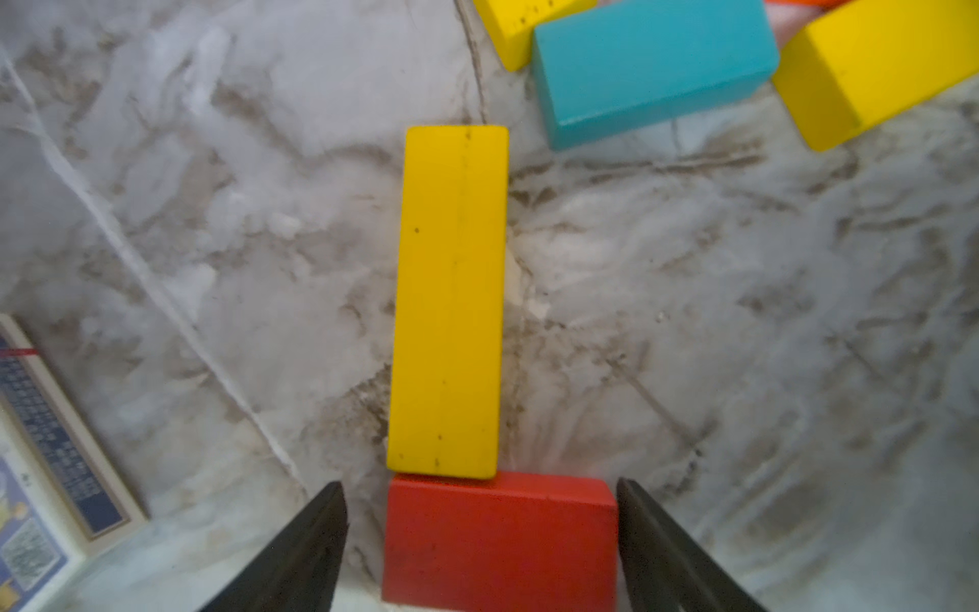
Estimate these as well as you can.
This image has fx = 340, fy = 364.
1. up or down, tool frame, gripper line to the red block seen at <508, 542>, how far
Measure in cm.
0.1 down
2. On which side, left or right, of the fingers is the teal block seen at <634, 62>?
right
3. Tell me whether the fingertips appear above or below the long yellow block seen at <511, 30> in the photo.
below
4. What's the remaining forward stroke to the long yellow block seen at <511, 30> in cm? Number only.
5.8
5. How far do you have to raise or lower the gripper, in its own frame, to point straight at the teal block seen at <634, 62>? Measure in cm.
10.1 up
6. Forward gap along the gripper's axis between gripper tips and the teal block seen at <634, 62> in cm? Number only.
4.9
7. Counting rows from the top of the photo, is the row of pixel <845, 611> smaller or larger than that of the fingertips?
larger
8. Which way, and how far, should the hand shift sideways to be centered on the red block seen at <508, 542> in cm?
0.6 right
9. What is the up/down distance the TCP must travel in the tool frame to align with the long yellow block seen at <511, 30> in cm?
10.9 up
